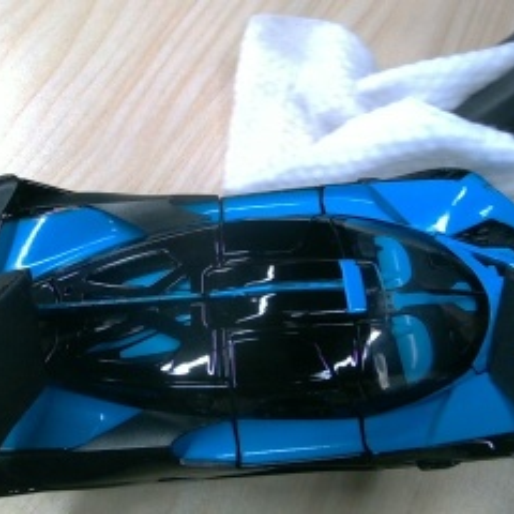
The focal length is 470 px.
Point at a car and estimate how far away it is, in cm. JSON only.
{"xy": [266, 320], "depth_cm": 8.4}
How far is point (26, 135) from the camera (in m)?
0.159
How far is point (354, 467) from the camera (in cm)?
9.1
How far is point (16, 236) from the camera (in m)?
0.101
